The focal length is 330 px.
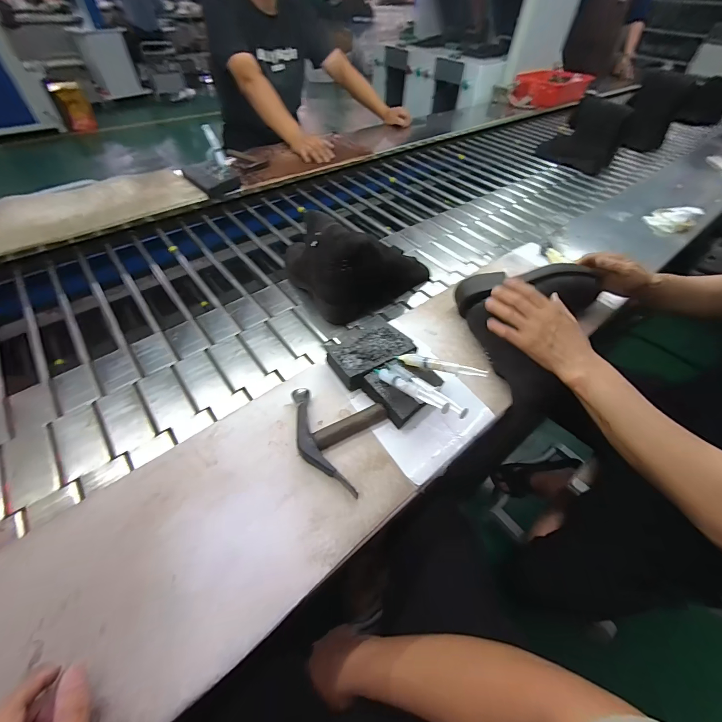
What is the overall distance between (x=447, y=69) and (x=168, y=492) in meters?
2.310

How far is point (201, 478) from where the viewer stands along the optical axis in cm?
42.4

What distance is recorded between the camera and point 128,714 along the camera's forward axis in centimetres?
29.3

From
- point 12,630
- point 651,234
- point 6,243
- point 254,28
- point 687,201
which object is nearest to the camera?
point 12,630

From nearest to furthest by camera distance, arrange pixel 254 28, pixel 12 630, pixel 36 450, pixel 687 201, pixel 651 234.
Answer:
pixel 12 630 < pixel 36 450 < pixel 651 234 < pixel 687 201 < pixel 254 28

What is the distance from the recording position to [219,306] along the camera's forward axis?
2.338 ft

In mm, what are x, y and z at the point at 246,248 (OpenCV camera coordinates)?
(-374, -368, 1085)

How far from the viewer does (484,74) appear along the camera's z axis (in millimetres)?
1743

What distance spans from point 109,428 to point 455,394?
0.542 metres

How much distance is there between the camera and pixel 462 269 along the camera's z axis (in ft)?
2.749

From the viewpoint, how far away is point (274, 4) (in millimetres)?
1205

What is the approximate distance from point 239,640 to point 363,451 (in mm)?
237

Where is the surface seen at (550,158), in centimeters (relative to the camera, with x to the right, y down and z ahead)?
(79.9, -85.3, 139.7)

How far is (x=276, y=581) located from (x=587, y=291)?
0.684 metres

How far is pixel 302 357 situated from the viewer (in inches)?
25.03

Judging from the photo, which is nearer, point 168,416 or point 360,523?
point 360,523

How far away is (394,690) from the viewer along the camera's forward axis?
0.384 m

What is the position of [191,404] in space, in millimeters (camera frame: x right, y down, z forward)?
(-284, 73, 556)

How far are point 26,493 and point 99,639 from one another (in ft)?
0.859

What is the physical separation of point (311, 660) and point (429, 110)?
2.459m

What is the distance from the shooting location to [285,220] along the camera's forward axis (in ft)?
3.246

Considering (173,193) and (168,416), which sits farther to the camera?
(173,193)

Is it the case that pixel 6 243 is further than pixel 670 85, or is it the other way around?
pixel 670 85
